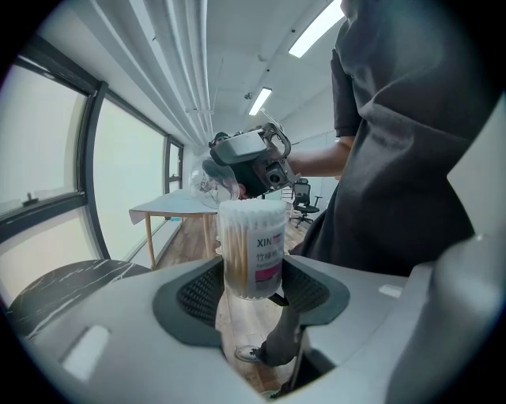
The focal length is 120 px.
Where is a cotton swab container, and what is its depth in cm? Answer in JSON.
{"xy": [251, 249], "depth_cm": 7.4}
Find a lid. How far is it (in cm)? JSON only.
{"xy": [198, 184], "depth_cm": 13.0}
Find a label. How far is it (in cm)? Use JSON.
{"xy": [266, 254], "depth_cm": 7.6}
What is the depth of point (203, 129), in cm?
231.3
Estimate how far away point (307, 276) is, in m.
0.06
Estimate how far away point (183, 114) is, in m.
1.55
